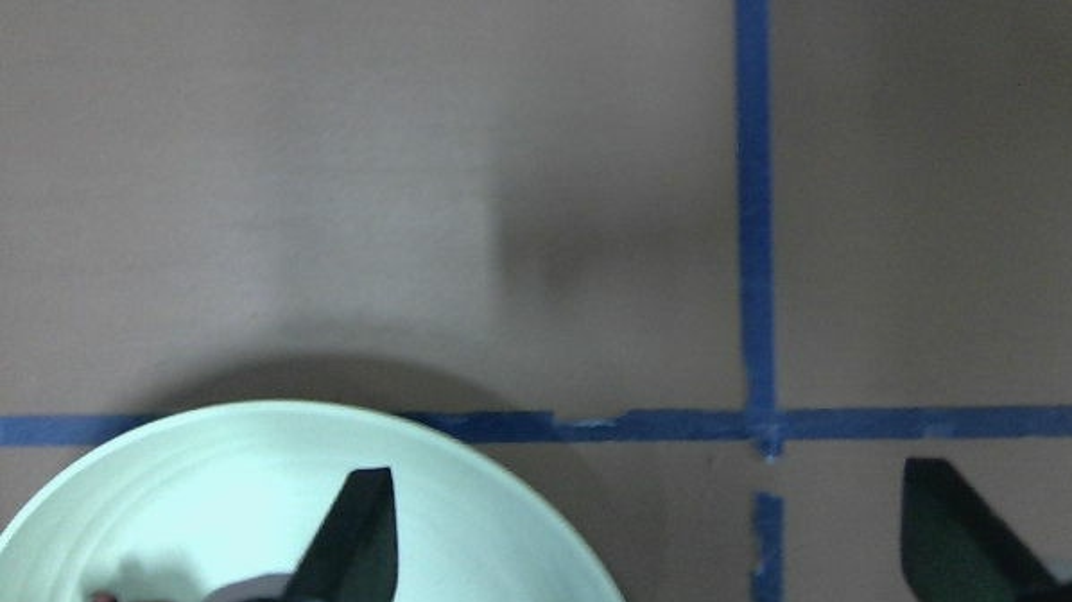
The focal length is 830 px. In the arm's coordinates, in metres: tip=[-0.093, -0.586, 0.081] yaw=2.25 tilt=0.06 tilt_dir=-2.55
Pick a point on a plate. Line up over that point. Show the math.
Plate: pixel (205, 500)
Going straight down, the gripper lands at: (621, 364)
Offset right in the picture: about -0.125 m
Offset up in the picture: about -0.037 m
Picture right, in the arm's axes = (cos(yaw), sin(yaw)) = (cos(2.25), sin(2.25)) = (-0.628, 0.778)
Picture up, in the arm's axes = (-sin(yaw), cos(yaw)) = (-0.778, -0.628)
Move = offset right * picture right + offset up * picture up = -0.125 * (-0.628, 0.778) + (-0.037) * (-0.778, -0.628) = (0.107, -0.074) m
New position = tip + move = (-0.093, -0.586) + (0.107, -0.074) = (0.014, -0.660) m
Length of the move = sqrt(0.107^2 + (-0.074)^2) = 0.130 m
Already lined up (within 0.02 m)? 0.130 >= 0.02, so no
